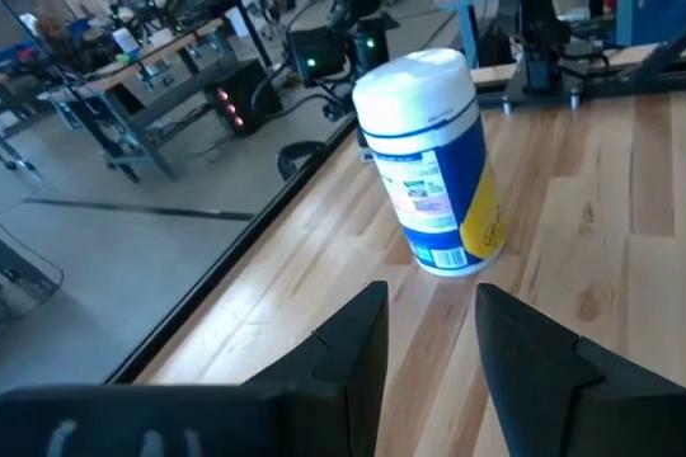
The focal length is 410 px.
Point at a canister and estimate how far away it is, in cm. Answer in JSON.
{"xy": [430, 158], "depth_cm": 35.4}
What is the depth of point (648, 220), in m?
0.46
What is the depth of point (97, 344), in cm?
226.0
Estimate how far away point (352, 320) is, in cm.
8.0
